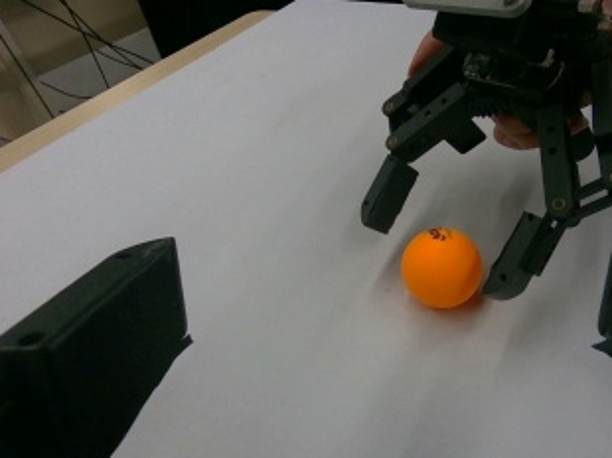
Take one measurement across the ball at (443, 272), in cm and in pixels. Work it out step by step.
Physical size ≈ 3.9 cm
Opposite edges: (443, 228), (443, 308)
Size in pixels = 308 − 228 = 80 px
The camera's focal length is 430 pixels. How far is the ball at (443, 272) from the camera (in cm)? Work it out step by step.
Depth = focal length × physical size ÷ size in pixels = 430 × 3.9 ÷ 80 = 21.0 cm
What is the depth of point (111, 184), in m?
0.34
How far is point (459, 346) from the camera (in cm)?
21.0
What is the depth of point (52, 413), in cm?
5.7
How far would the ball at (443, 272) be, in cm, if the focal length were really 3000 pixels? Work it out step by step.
Depth = focal length × physical size ÷ size in pixels = 3000 × 3.9 ÷ 80 = 146.2 cm
